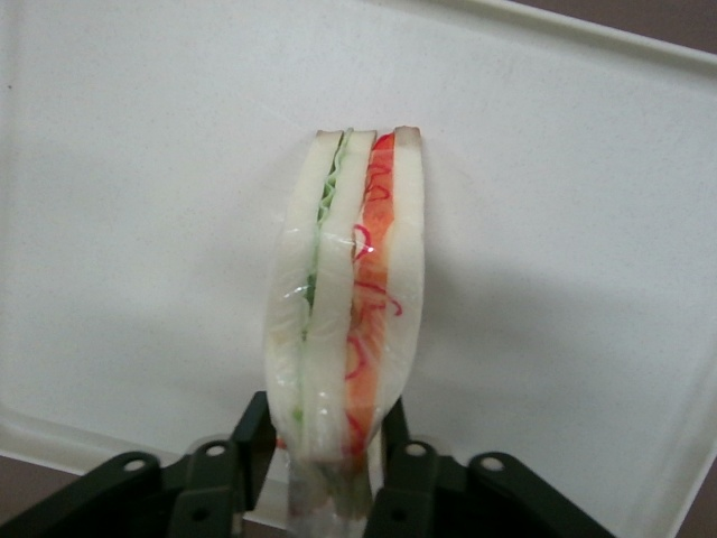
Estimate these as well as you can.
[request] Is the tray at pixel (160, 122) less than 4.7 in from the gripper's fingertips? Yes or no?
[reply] no
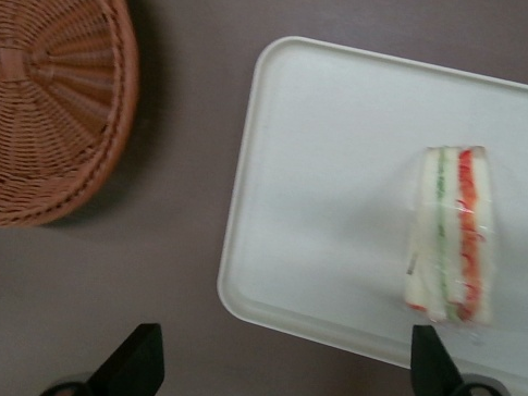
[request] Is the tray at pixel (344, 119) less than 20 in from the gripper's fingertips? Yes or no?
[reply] yes
